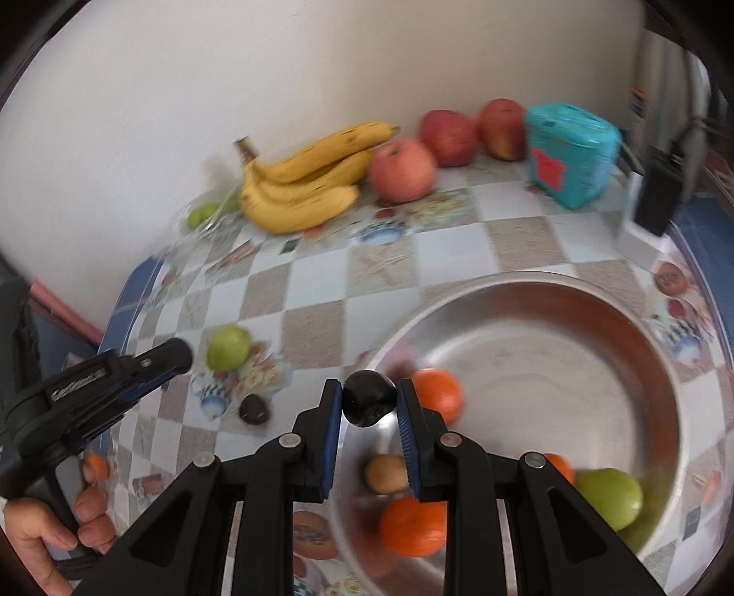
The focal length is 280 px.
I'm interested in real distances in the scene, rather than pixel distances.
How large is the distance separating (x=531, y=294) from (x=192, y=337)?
0.37 metres

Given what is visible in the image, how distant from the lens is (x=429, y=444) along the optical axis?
7.7 cm

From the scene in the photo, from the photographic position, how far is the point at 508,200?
0.24 meters

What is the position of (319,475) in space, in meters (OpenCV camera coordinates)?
(-0.013, 0.044, 0.068)

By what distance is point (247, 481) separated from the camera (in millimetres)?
65

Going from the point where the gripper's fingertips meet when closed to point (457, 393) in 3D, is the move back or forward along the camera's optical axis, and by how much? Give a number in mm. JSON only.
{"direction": "forward", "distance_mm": 27}

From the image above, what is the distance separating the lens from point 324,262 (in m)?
0.28

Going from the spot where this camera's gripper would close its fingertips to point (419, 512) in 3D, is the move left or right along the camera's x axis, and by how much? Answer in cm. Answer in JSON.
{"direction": "right", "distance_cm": 2.9}

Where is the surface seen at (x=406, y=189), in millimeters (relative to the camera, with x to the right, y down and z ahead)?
(42, -128, 262)

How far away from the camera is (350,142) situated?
11.55 inches

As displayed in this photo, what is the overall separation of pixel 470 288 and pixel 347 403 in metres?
0.11

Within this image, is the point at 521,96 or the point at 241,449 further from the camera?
the point at 521,96

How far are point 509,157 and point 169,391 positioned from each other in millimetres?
510

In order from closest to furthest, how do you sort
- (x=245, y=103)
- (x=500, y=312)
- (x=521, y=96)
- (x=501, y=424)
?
1. (x=501, y=424)
2. (x=500, y=312)
3. (x=521, y=96)
4. (x=245, y=103)

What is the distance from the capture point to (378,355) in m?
0.18

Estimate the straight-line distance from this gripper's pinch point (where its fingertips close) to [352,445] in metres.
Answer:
0.06

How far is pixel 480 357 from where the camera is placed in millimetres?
183

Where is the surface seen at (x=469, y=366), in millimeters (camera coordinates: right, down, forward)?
(72, 35, 183)

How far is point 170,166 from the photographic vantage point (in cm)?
37.8

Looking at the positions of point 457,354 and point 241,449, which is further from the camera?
point 241,449

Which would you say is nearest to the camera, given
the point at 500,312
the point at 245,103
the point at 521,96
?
the point at 500,312

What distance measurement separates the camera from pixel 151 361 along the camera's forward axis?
13.6 cm

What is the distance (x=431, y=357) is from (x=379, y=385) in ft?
0.27

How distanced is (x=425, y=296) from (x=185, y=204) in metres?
0.52

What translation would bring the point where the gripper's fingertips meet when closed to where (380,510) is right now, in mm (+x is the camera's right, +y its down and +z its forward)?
(9, 89, 20)

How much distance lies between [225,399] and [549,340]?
0.952ft

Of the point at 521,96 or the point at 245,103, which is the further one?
the point at 245,103
